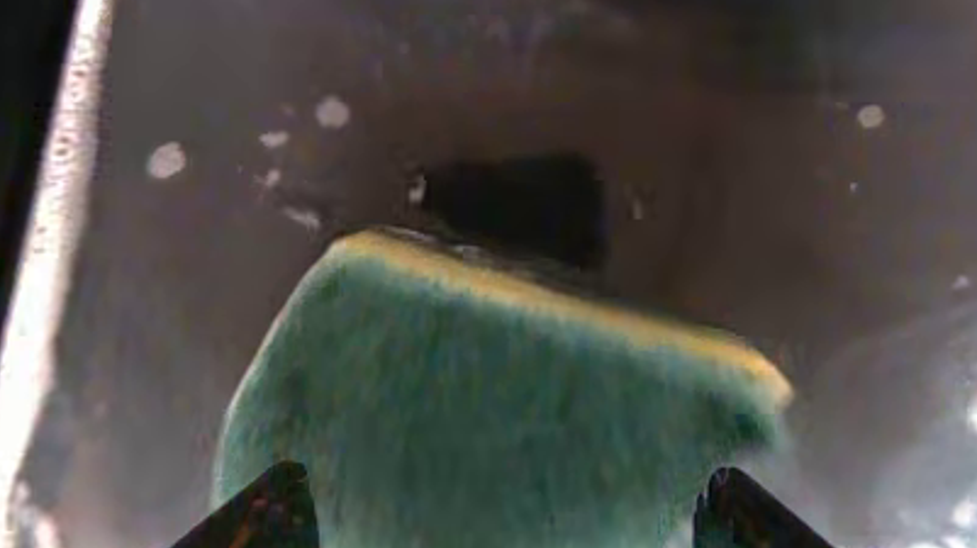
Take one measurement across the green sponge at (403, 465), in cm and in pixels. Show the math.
Physical span ≈ 6.5 cm
Endpoints: (230, 412), (663, 545)
Apparent span = √((663 − 230)² + (545 − 412)²) = 453 px
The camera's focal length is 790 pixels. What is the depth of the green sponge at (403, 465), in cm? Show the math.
Distance = focal length × physical span ÷ apparent span = 790 × 6.5 ÷ 453 = 11.3 cm
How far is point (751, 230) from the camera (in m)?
0.128
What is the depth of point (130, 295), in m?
0.127
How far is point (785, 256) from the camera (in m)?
0.128
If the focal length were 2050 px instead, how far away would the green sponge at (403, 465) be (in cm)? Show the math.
Distance = focal length × physical span ÷ apparent span = 2050 × 6.5 ÷ 453 = 29.4 cm
